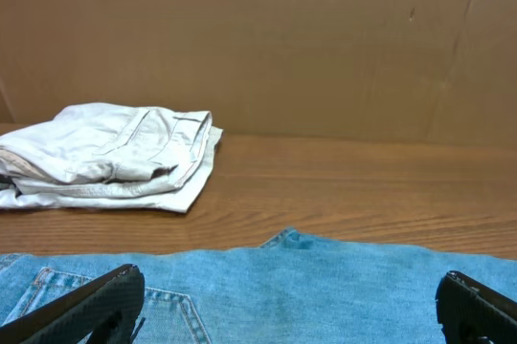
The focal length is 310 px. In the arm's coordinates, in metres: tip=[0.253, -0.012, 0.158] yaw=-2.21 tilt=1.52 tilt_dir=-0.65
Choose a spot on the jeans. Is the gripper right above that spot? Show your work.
Jeans: at (305, 290)
Where the gripper would land: below the image
Error right in the image ≈ 0.031 m
Error up in the image ≈ 0.140 m
Image right, in the arm's axes = (cos(yaw), sin(yaw)) = (cos(-2.21), sin(-2.21)) = (-0.597, -0.803)
Image up, in the arm's axes = (-sin(yaw), cos(yaw)) = (0.803, -0.597)
Move = error right × image right + error up × image up = 0.031 × (-0.597, -0.803) + 0.140 × (0.803, -0.597) = (0.094, -0.108) m
Goal = tip + move = (0.253, -0.012) + (0.094, -0.108) = (0.347, -0.120) m
Length of the move = √(0.094² + (-0.108)²) = 0.143 m
Lined up (within 0.02 m)? 0.143 ≥ 0.02, so no
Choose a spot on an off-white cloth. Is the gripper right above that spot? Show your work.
Off-white cloth: at (114, 156)
Where the gripper would land: below the image
Error right in the image ≈ -0.227 m
Error up in the image ≈ 0.309 m
Image right, in the arm's axes = (cos(yaw), sin(yaw)) = (cos(-2.21), sin(-2.21)) = (-0.597, -0.803)
Image up, in the arm's axes = (-sin(yaw), cos(yaw)) = (0.803, -0.597)
Move = error right × image right + error up × image up = -0.227 × (-0.597, -0.803) + 0.309 × (0.803, -0.597) = (0.384, -0.002) m
Goal = tip + move = (0.253, -0.012) + (0.384, -0.002) = (0.637, -0.014) m
Length of the move = √(0.384² + (-0.002)²) = 0.384 m
Lined up (within 0.02 m)? 0.384 ≥ 0.02, so no
